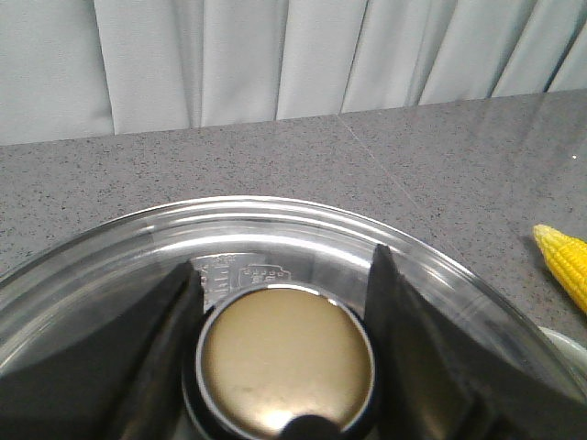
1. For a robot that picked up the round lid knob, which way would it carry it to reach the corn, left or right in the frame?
Right
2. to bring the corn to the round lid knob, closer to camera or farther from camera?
Closer
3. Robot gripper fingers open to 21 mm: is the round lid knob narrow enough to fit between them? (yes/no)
No
